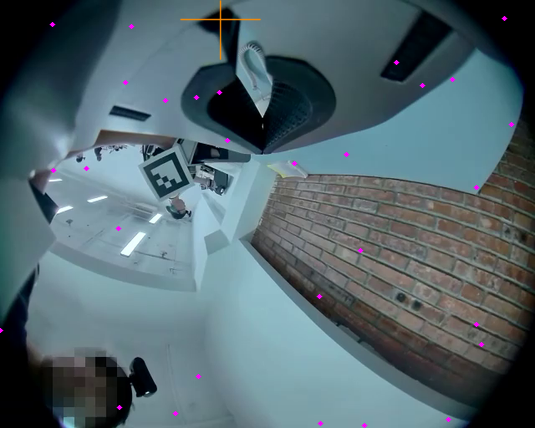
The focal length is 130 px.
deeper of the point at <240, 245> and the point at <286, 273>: the point at <240, 245>
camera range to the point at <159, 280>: 1019 mm
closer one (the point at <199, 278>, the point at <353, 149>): the point at <353, 149>
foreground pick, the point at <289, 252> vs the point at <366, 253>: the point at <366, 253>
